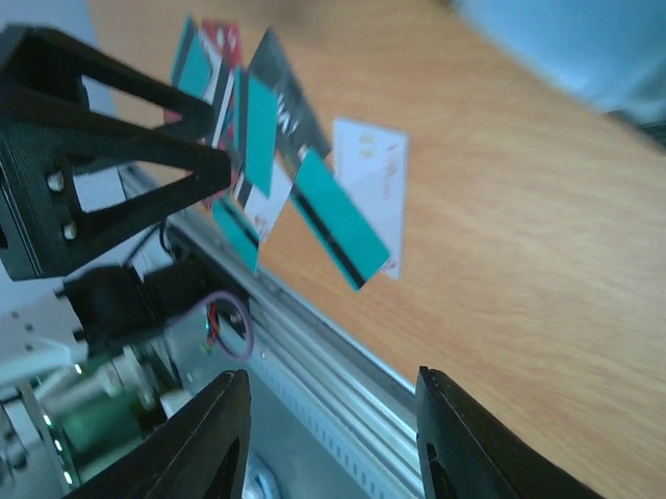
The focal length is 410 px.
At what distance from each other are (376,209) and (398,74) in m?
0.073

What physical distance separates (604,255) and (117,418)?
4.063 m

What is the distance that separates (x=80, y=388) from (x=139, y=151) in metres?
1.419

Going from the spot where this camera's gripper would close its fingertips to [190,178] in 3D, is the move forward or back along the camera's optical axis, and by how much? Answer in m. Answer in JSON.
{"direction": "forward", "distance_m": 0.073}

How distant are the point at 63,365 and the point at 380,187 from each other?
14.38 inches

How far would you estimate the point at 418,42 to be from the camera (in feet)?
0.562

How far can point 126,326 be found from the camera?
408 mm

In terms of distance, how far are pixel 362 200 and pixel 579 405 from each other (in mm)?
144

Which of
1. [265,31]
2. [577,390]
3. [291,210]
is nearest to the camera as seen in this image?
[577,390]

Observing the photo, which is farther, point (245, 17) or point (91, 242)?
point (245, 17)

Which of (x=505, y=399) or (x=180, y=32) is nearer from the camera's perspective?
(x=505, y=399)

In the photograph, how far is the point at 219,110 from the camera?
0.331 metres

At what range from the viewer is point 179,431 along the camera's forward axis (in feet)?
0.213

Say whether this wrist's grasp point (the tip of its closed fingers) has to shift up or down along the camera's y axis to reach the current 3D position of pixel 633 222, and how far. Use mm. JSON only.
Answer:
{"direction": "up", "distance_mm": 42}

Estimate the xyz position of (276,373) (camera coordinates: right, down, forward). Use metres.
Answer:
(-0.057, 0.135, 0.435)

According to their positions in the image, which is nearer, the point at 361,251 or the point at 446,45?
the point at 446,45

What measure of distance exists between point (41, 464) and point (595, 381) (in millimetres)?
1069

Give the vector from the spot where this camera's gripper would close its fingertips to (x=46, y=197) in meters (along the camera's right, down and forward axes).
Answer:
(-0.097, -0.051, 0.042)

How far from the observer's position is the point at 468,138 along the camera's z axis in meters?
0.170

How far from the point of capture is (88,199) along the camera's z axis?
679 millimetres

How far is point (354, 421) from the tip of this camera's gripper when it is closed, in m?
0.271

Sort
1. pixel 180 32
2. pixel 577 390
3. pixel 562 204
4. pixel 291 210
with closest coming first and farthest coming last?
pixel 562 204 < pixel 577 390 < pixel 291 210 < pixel 180 32

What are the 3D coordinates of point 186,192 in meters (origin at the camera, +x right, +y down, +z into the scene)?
(-0.059, -0.022, 0.168)

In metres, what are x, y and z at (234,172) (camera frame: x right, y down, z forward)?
(-0.082, -0.064, 0.350)

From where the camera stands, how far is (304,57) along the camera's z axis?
23.0 cm

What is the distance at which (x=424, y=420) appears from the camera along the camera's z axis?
0.304 feet

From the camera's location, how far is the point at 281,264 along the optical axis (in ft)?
1.132
